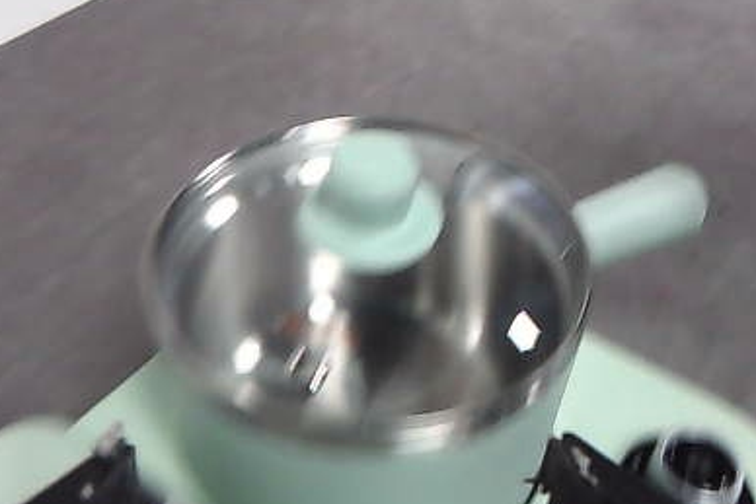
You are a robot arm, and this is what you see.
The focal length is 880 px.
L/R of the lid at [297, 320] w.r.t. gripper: Left.
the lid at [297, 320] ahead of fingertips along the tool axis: 19.8 cm.
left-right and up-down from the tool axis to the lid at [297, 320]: Left by 1.9 cm, then down by 6.9 cm.
